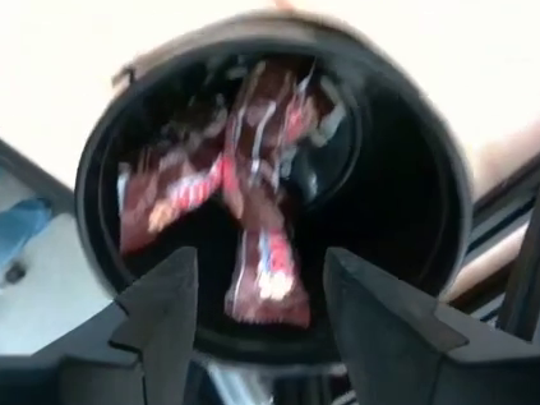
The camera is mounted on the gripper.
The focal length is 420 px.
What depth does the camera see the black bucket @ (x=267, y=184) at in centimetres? 21.1 cm.
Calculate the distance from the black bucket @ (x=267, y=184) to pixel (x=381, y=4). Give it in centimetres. 11.4 cm.
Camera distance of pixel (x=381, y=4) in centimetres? 22.4 cm.
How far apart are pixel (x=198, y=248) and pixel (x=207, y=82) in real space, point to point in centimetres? 8.5 cm.
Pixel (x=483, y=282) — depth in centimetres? 30.1 cm.
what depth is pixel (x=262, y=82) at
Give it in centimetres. 20.6 cm.
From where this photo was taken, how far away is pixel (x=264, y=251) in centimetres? 20.6 cm.
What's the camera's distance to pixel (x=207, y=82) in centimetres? 21.0 cm.
